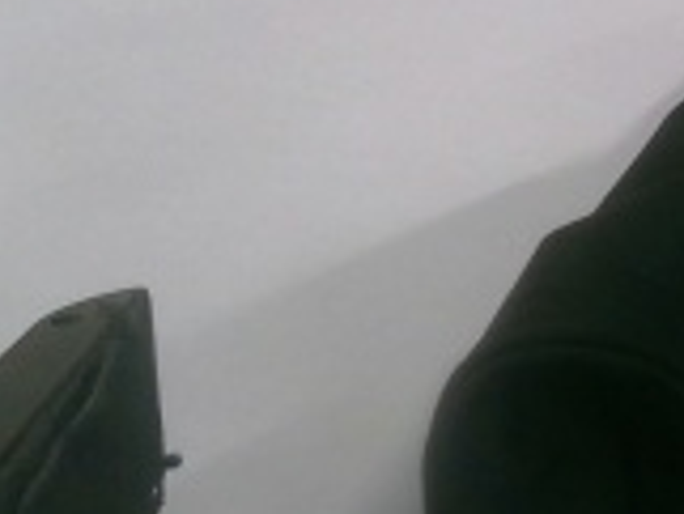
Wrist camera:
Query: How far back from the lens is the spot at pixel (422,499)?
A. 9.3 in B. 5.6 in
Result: B
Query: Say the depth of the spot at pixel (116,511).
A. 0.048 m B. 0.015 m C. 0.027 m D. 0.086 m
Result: D
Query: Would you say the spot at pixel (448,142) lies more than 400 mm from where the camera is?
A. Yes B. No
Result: B
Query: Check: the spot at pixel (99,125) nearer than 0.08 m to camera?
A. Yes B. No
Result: B
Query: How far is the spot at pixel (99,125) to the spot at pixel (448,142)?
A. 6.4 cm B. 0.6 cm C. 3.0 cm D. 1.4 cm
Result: A
